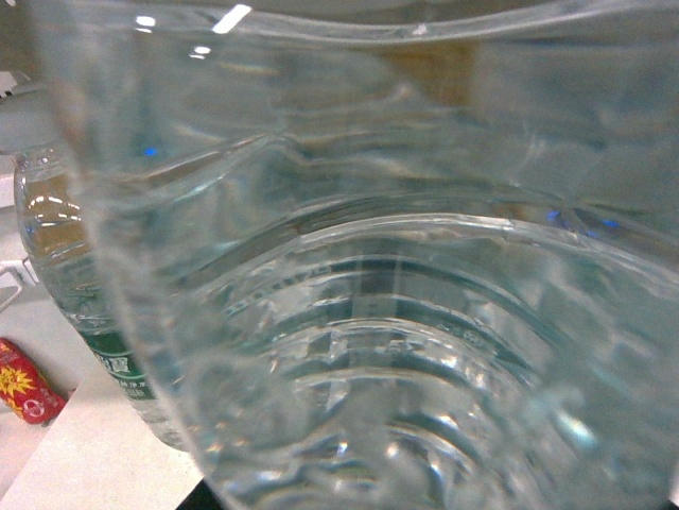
the surface at column 167, row 457 observed depth: 11.2 in
the surface at column 35, row 266 range from camera: 8.0 in
nearer item, the surface at column 33, row 395 vs the surface at column 207, row 486: the surface at column 207, row 486
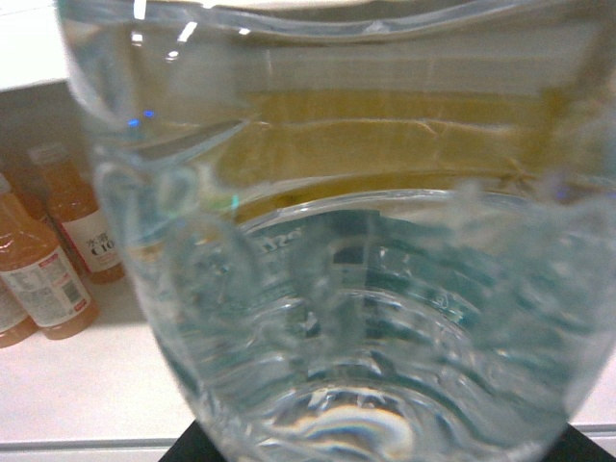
the surface at column 29, row 212 observed depth: 17.1 in
the surface at column 583, row 426 range from camera: 10.5 in
nearer item, the surface at column 93, row 239 vs the surface at column 73, row 357: the surface at column 73, row 357
